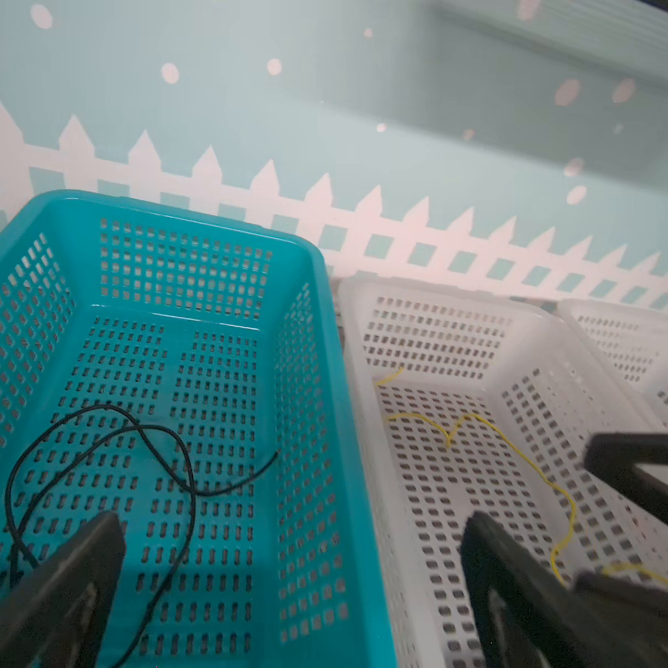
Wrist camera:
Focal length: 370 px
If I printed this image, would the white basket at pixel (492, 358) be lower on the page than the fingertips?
No.
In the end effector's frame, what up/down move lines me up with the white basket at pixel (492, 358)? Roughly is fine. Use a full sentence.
The gripper's vertical error to the white basket at pixel (492, 358), expressed in its own frame, is 14 cm down.
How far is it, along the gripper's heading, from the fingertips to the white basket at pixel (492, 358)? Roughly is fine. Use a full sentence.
The remaining forward travel before the fingers are even with the white basket at pixel (492, 358) is 30 cm.
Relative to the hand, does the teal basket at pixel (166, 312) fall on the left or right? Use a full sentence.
Relative to my fingers, the teal basket at pixel (166, 312) is on my left.
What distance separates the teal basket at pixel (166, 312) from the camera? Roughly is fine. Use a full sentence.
The distance from the camera to the teal basket at pixel (166, 312) is 40 cm.
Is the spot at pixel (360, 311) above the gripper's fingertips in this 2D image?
Yes.
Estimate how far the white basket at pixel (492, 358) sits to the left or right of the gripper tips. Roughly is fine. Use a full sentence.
The side offset from the fingertips to the white basket at pixel (492, 358) works out to 24 cm right.
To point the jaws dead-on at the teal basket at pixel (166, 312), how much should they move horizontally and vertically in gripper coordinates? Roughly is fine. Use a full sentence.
Aligning the claw with the teal basket at pixel (166, 312) in the end effector's frame takes 13 cm left and 8 cm down.
